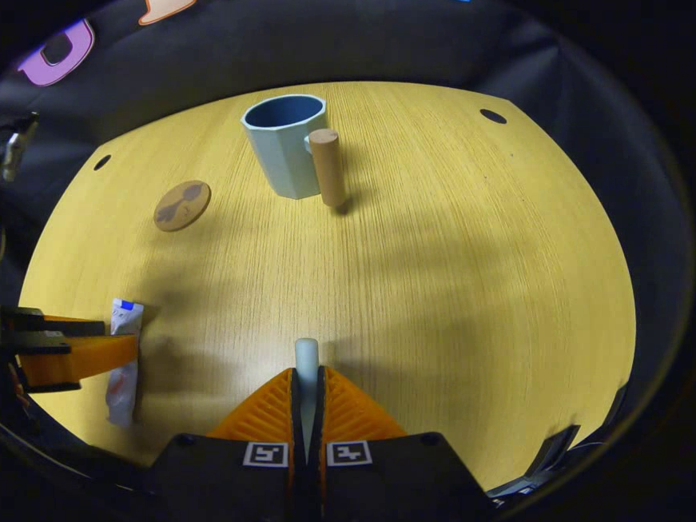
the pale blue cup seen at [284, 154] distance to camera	21 centimeters
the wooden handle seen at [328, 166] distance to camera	19 centimeters
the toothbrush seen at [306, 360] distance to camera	13 centimeters
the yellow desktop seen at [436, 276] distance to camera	22 centimeters
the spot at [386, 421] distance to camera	8 centimeters
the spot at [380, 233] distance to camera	24 centimeters
